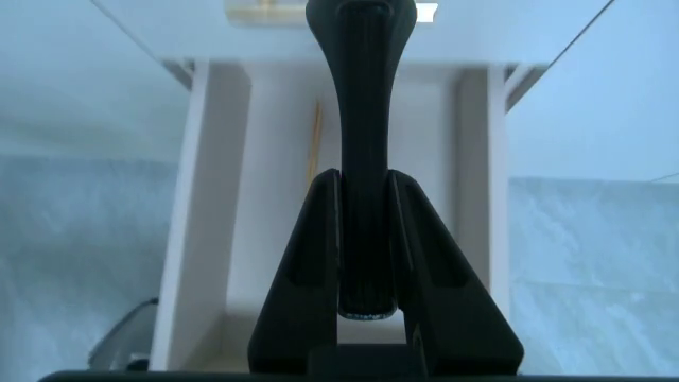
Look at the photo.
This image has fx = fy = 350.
ok so the spot at <250, 231> and the spot at <538, 68>, which one is further away from the camera in this shot
1. the spot at <250, 231>
2. the spot at <538, 68>
=> 1. the spot at <250, 231>
Tell me how far into the scene the spot at <215, 40> sits, measured from the camera.
1. 30.8 centimeters
2. 60.4 centimeters
3. 15.7 centimeters
=> 1. 30.8 centimeters
Tell me how far into the scene the spot at <207, 176> sits, measured from the camera.
1. 22.0 centimeters
2. 41.6 centimeters
=> 2. 41.6 centimeters
What distance separates the spot at <227, 298> from the camera?
1. 48.9 centimeters
2. 71.9 centimeters
=> 1. 48.9 centimeters
